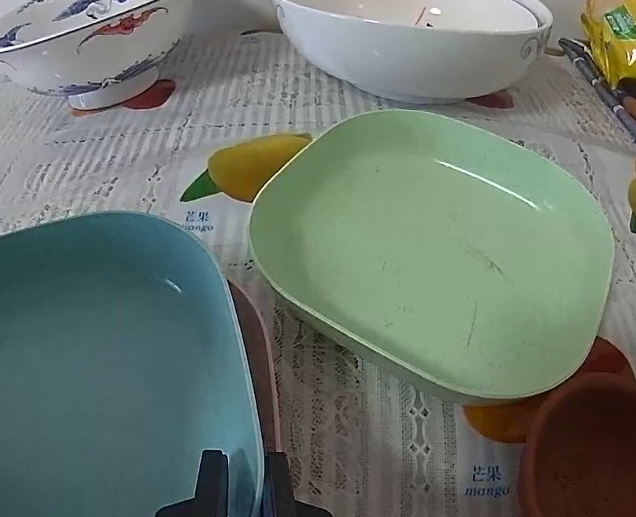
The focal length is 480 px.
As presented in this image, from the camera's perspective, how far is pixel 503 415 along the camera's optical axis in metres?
0.163

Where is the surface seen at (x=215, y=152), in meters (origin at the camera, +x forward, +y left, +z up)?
(0.264, 0.056, 0.061)

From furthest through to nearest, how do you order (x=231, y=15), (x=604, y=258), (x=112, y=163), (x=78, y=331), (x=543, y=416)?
(x=231, y=15)
(x=112, y=163)
(x=604, y=258)
(x=78, y=331)
(x=543, y=416)

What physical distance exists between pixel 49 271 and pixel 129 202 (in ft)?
0.280

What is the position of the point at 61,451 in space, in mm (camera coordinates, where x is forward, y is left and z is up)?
(135, 85, -63)

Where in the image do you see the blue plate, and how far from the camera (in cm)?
(46,405), 14.3 cm

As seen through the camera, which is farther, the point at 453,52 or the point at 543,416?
the point at 453,52

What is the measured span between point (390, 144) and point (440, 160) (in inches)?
1.17

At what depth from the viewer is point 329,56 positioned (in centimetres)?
28.0

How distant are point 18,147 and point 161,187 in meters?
0.150

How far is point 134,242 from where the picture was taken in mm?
165

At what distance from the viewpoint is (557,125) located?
302mm

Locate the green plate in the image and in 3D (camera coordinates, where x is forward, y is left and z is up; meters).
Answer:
(430, 249), at (0.217, -0.051, 0.005)

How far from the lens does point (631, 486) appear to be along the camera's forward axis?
0.123 metres

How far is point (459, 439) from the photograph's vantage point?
0.518 feet

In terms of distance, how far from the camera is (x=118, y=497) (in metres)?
0.126

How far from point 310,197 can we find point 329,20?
0.112m

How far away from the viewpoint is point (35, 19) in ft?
1.090

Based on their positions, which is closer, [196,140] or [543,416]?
[543,416]
